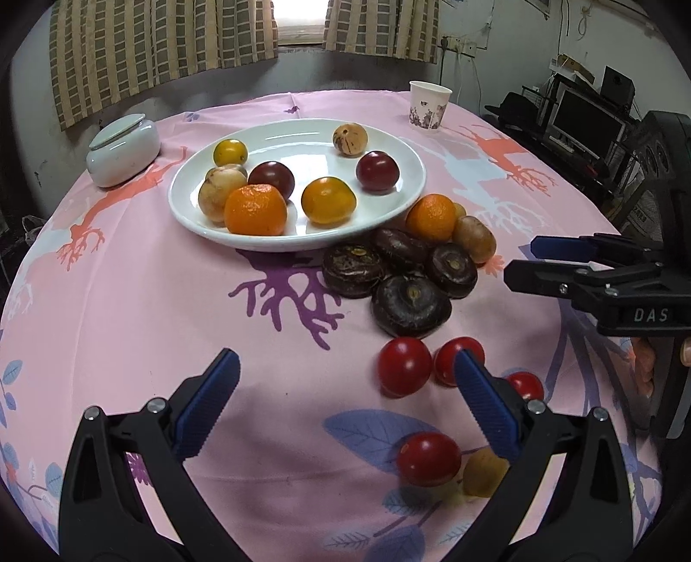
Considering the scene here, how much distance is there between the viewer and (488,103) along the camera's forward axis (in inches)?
42.06

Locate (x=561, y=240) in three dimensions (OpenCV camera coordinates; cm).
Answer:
(17.0, -2.7, 15.6)

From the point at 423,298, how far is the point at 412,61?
1.19 m

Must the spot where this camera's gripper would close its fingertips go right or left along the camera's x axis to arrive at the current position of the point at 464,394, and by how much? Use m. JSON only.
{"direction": "right", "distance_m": 0.051}

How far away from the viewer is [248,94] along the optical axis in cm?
80.2

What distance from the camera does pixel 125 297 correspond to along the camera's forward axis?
0.526 feet

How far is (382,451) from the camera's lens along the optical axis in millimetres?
116

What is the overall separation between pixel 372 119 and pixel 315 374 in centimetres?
42.3

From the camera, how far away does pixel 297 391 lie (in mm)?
136

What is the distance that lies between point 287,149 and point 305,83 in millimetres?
803

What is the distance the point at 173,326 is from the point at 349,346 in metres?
0.12

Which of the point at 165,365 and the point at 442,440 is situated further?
the point at 165,365

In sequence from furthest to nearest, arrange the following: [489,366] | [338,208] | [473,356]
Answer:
[338,208]
[489,366]
[473,356]

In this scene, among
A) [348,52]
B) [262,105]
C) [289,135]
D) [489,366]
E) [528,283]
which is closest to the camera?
[528,283]

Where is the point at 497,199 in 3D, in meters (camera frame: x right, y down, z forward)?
(0.180, -0.089, 0.270)

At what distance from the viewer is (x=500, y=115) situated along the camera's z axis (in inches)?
38.30

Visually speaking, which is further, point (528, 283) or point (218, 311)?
point (218, 311)

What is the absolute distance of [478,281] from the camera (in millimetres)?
193

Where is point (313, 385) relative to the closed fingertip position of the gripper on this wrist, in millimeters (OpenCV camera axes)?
(-18, 27, 8)

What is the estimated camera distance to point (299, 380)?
0.14 meters

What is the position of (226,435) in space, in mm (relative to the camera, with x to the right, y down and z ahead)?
(-65, 88, 114)

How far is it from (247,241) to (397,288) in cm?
9.7

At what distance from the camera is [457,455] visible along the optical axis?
9.6cm

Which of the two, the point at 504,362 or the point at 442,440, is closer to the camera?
the point at 442,440

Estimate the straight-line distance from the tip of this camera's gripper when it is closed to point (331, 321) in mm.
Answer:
37

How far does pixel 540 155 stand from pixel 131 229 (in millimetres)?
1381

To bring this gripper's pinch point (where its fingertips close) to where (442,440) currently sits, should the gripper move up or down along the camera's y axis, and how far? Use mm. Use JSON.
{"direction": "down", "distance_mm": 44}
